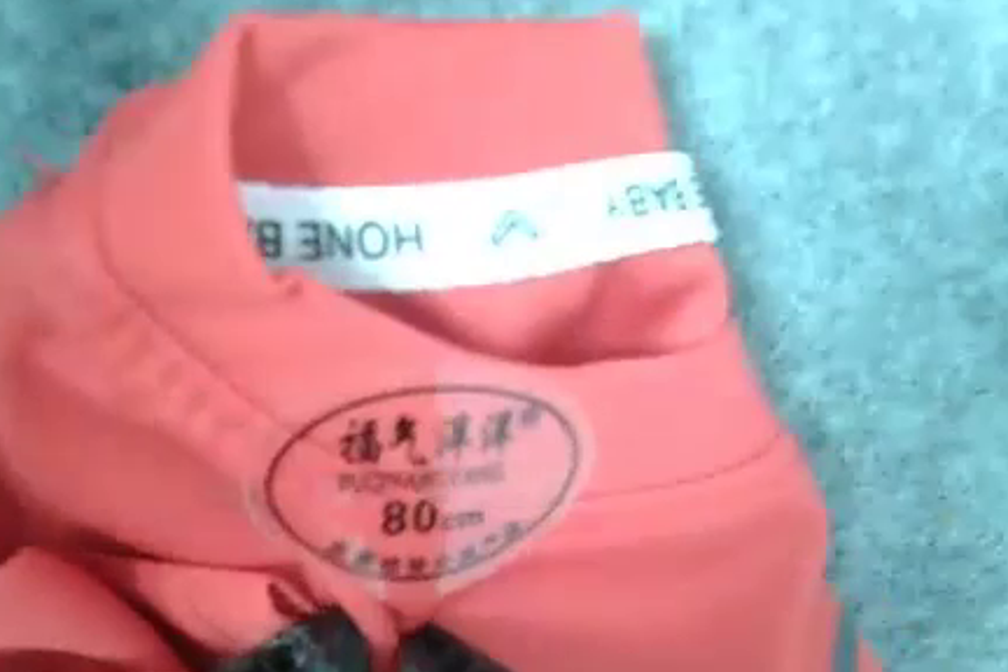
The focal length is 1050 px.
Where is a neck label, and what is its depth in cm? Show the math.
Pixel: (477, 220)
Edges: (475, 179), (483, 286)
Span in pixels = √((483 − 475)² + (286 − 179)²) = 107 px
True span ≈ 1.2 cm
Distance = focal length × true span ÷ span in pixels = 1050 × 1.2 ÷ 107 = 11.8 cm
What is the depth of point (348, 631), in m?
0.127
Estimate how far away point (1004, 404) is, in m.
0.142
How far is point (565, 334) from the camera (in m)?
0.123
